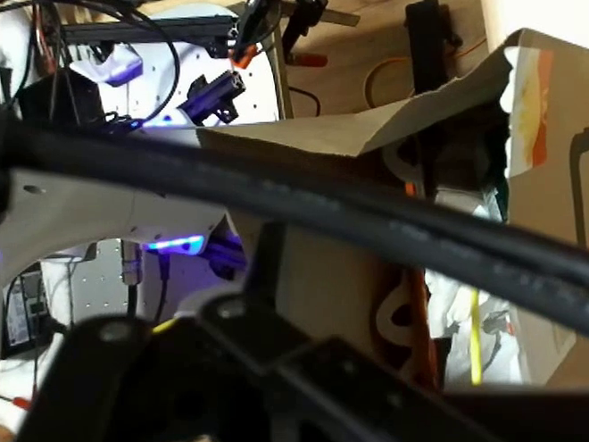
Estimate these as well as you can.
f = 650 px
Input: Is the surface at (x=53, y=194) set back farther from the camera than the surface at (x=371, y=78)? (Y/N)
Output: N.
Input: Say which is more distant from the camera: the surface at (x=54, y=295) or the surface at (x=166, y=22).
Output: surface at (x=54, y=295)
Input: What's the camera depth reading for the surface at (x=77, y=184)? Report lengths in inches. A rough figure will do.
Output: 26
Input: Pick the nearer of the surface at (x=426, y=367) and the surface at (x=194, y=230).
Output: surface at (x=426, y=367)
